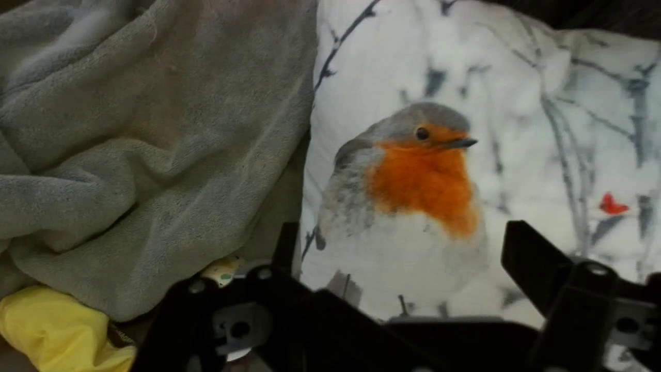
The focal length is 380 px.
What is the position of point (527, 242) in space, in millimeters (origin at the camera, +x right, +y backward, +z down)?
(72, -140, 20)

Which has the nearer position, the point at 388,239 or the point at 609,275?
the point at 609,275

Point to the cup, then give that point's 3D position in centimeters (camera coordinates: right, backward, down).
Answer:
(223,270), at (-13.4, -46.2, 10.0)

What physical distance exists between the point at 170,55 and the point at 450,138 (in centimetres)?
28.9

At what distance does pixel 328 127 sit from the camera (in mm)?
319

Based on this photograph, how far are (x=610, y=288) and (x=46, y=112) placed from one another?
0.433 metres

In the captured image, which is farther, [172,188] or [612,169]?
[172,188]

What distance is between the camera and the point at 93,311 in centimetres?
42.6

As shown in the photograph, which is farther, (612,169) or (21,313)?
(21,313)

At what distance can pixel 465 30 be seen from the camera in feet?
0.982

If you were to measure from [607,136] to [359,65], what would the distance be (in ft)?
0.627

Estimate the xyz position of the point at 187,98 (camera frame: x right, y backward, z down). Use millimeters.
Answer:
(-159, -414, -99)

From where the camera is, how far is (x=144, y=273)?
42.0 centimetres

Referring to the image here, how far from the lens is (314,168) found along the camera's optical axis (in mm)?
357

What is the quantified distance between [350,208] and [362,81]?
102 millimetres

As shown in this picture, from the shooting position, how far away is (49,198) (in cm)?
34.2

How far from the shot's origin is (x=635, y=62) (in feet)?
0.979

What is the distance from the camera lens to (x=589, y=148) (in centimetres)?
27.9
